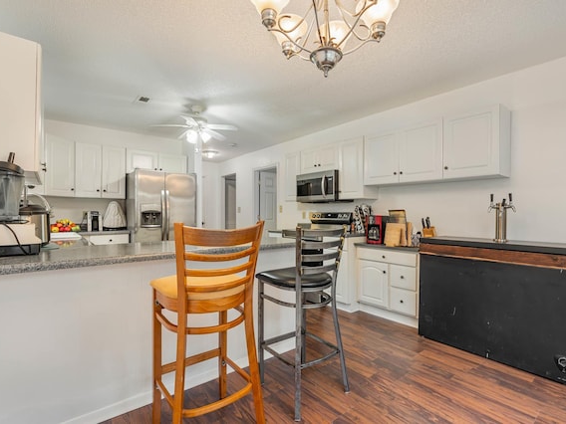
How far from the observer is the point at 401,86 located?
113 inches

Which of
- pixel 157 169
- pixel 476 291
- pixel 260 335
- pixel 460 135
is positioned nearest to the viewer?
pixel 260 335

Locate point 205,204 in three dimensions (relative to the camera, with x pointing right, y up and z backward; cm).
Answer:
(-185, 18, -703)

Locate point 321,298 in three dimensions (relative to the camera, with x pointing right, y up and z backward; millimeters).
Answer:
(267, -599, -2021)

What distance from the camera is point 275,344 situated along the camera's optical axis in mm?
2269

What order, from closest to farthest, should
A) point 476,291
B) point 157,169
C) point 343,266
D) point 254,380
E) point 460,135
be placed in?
1. point 254,380
2. point 476,291
3. point 460,135
4. point 343,266
5. point 157,169

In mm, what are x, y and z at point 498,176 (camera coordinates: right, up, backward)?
(1937, 318, -2580)

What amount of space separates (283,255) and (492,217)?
204 cm

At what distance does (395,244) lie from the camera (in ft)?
10.2

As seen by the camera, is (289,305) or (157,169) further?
(157,169)

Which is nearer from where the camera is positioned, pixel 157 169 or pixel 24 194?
pixel 24 194

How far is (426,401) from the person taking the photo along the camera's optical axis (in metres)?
1.71

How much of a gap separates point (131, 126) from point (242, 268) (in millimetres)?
3981

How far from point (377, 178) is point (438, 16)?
70.1 inches

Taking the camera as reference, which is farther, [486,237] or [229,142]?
[229,142]

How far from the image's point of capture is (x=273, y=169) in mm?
5918

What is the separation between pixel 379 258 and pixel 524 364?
1.45m

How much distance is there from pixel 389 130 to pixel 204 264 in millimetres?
2606

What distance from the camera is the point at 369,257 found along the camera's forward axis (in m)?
3.30

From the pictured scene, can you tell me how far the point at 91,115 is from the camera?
383 cm

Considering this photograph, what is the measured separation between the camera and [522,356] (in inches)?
80.1

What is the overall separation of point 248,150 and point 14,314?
480cm

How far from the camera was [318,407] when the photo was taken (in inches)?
65.2
